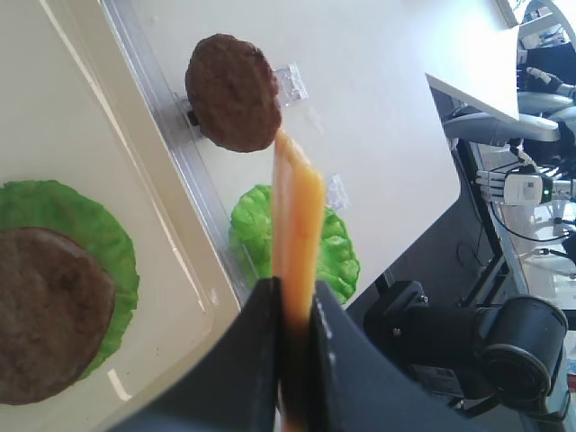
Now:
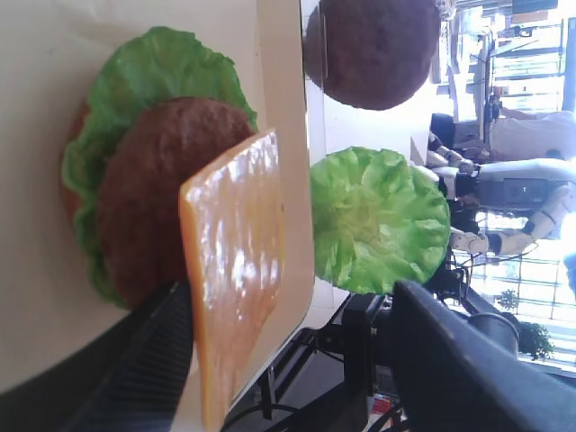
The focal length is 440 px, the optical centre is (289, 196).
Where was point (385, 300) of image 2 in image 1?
[420, 293]
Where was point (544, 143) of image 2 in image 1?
out of view
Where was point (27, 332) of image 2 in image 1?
out of view
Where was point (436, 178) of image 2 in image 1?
[554, 125]
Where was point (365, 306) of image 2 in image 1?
[383, 308]
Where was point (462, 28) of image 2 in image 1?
out of view
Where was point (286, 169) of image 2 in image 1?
[186, 226]
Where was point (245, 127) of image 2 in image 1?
[36, 241]
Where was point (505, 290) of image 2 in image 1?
out of view
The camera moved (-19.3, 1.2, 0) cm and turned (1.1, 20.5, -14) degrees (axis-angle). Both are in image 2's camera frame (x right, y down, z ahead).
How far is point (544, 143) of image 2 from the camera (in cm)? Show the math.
Match in image 1: out of view, so can't triangulate
Depth by eye ≈ 256.8 cm
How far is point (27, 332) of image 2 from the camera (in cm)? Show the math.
Match in image 1: out of view, so can't triangulate
Depth by eye ≈ 14.8 cm
